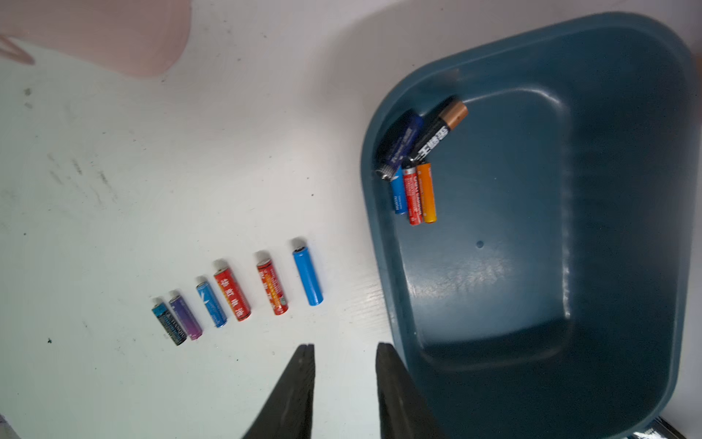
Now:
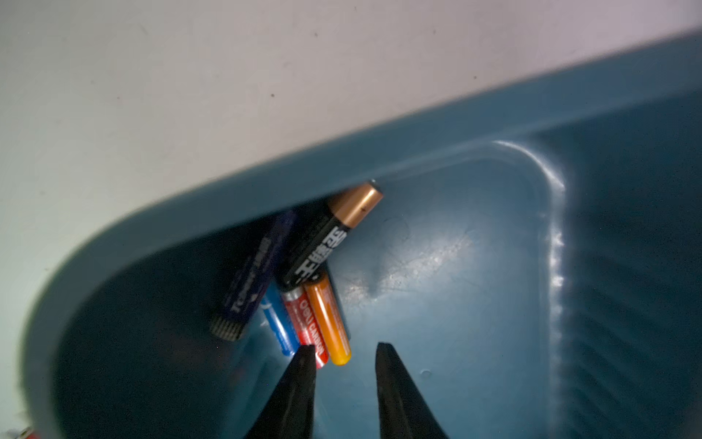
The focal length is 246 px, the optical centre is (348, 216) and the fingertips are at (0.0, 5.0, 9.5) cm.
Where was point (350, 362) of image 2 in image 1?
[435, 222]
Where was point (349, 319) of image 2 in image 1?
[437, 194]
